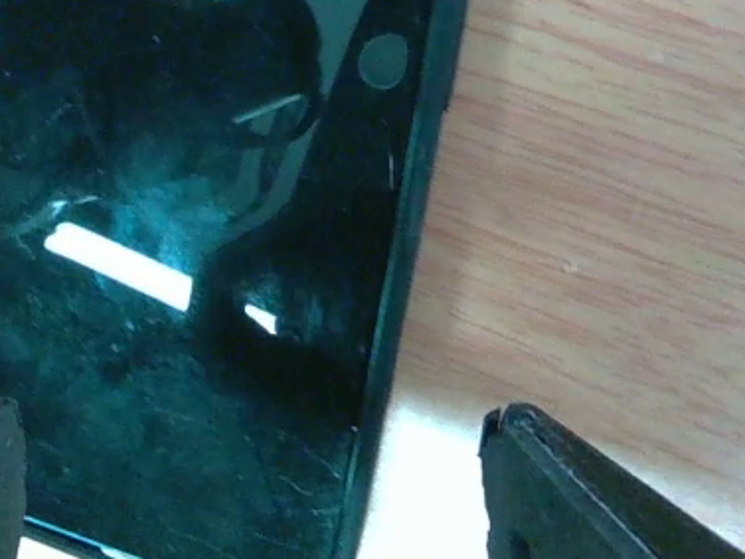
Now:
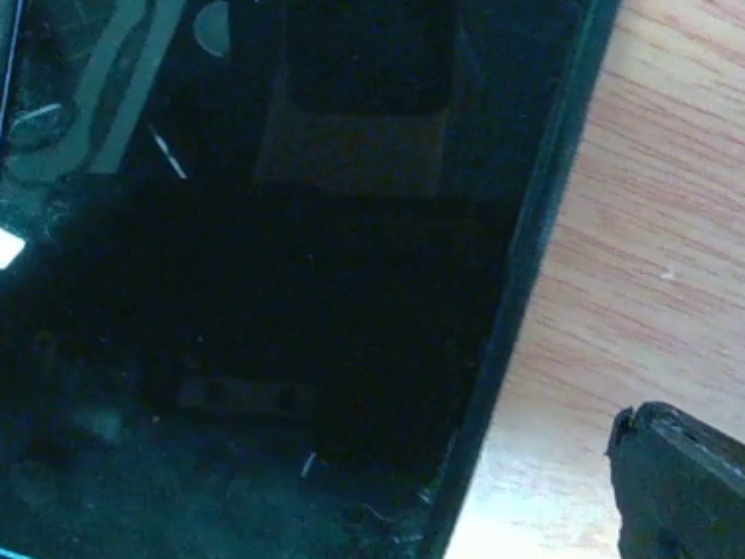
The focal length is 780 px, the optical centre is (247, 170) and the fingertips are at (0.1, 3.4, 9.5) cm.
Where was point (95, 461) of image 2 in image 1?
[68, 433]
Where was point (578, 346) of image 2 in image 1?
[491, 338]
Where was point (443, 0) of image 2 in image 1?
[304, 39]
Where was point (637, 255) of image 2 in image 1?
[538, 249]
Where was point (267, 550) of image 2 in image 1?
[209, 517]
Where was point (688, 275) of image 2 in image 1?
[592, 268]
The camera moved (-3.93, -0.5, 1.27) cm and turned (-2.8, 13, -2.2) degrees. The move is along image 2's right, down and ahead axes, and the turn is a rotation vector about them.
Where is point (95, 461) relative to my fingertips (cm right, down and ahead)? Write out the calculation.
Match in image 1: (68, 433)
Lens distortion: small
Without the rotation = (68, 433) rotated by (2.8, -13, 2.2) degrees = (-138, 400)
Shift in x = -138 − 95 = -233 px
Pixels from centre = -138 − 247 = -385 px
Depth = (focal length × move right − pixels from centre × move ahead) ÷ shift = (780 × (-3.93) − (-385) × 1.27) ÷ (-233) = (-3065.4 − (-488.95)) ÷ (-233) = -2576.45 ÷ (-233) = 11.1 cm
Right of the camera = (x − centre x) × depth ÷ focal length = (95 − 247) × 11.1 ÷ 780 = -2.2 cm
Down from the camera = (y − centre y) × depth ÷ focal length = (461 − 170) × 11.1 ÷ 780 = 4.1 cm
From the fingertips = (right, down, depth) − fingertips = (-2.2, 4.1, 11.1) − (0.1, 3.4, 9.5) = (-2.3, 0.7, 1.6) cm
Is that point where the fingertips would close? maybe
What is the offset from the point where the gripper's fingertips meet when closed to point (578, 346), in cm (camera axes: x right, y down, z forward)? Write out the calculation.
Match in image 1: (491, 338)
Lens distortion: small
Without the rotation = (491, 338) rotated by (2.8, -13, 2.2) degrees = (300, 298)
Shift in x = 300 − 578 = -278 px
Pixels from centre = 300 − 247 = 53 px
Depth = (focal length × move right − pixels from centre × move ahead) ÷ shift = (780 × (-3.93) − 53 × 1.27) ÷ (-278) = (-3065.4 − 67.31) ÷ (-278) = -3132.71 ÷ (-278) = 11.3 cm
Right of the camera = (x − centre x) × depth ÷ focal length = (578 − 247) × 11.3 ÷ 780 = 4.8 cm
Down from the camera = (y − centre y) × depth ÷ focal length = (346 − 170) × 11.3 ÷ 780 = 2.5 cm
From the fingertips = (right, down, depth) − fingertips = (4.8, 2.5, 11.3) − (0.1, 3.4, 9.5) = (4.7, -0.9, 1.8) cm
Is that point where the fingertips would close? no
